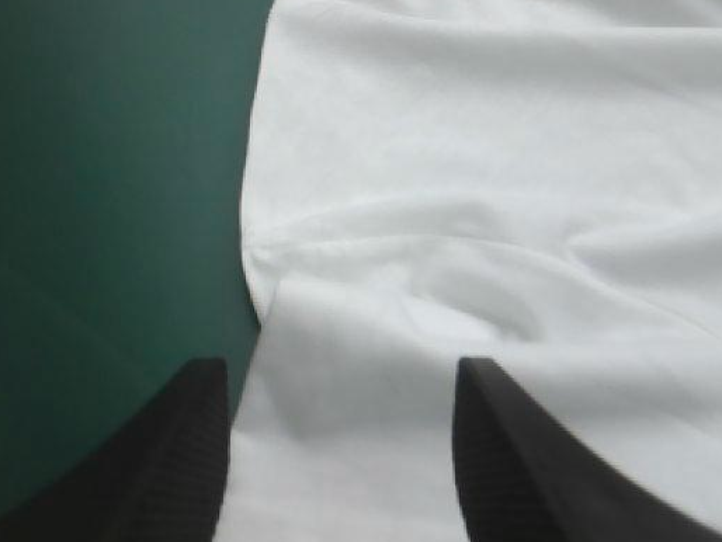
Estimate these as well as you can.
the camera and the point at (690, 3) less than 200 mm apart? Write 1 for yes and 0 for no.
0
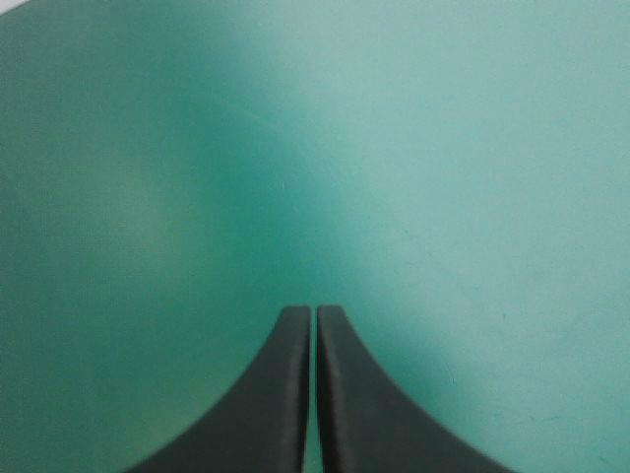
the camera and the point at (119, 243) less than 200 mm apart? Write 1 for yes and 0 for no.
0
